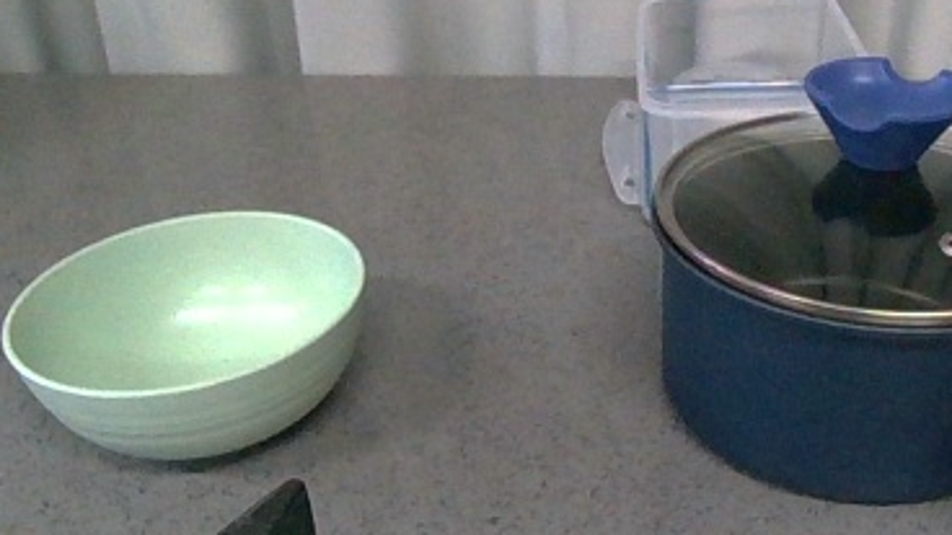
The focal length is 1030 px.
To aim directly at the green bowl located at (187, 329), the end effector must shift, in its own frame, down.
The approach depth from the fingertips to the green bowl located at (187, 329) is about 31.0 centimeters.
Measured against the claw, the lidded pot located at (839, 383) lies right.
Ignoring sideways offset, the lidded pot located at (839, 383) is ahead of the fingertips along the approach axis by 21.2 centimeters.
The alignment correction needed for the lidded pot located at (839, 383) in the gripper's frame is 6.2 centimeters right and 13.8 centimeters down.
